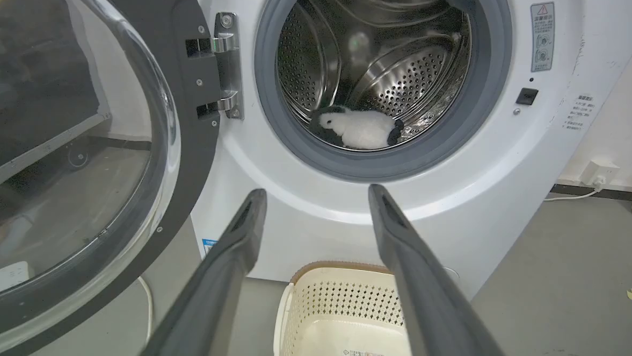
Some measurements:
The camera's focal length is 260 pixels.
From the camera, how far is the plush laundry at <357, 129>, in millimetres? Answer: That's 582 millimetres.
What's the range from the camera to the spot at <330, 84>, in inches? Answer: It's roughly 28.8 inches from the lens.
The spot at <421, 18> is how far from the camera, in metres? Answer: About 0.611 metres.
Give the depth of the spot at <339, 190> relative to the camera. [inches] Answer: It's about 18.3 inches away.
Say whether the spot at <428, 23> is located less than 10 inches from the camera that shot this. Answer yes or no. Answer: no
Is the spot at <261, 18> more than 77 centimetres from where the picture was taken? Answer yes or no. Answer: no
